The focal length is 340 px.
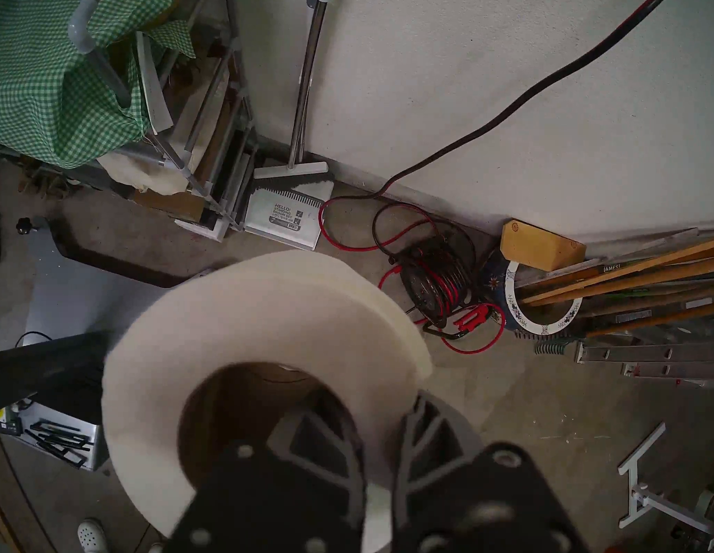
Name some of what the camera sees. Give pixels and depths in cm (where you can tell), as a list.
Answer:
- white paper roll (261, 322)
- dustpan (289, 207): 124.9 cm

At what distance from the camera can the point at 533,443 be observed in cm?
145.3

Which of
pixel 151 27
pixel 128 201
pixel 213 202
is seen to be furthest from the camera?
pixel 128 201

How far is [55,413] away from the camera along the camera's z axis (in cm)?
78.1

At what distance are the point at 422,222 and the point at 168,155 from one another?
1051 mm

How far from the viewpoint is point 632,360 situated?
1234mm

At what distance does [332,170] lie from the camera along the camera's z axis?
1.233 metres

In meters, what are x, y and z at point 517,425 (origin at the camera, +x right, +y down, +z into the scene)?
(0.743, 0.687, 1.440)

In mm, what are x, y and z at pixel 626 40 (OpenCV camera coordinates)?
(372, -336, 375)

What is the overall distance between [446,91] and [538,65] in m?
0.182

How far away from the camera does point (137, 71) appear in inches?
12.47

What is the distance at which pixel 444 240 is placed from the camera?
1.330 m

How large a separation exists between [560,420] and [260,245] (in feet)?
5.259

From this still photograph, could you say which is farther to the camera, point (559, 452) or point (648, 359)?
point (559, 452)

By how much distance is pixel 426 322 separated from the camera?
4.432 ft

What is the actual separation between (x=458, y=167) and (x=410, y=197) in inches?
13.74

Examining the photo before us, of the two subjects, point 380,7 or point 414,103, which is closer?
point 380,7

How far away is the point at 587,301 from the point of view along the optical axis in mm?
1227
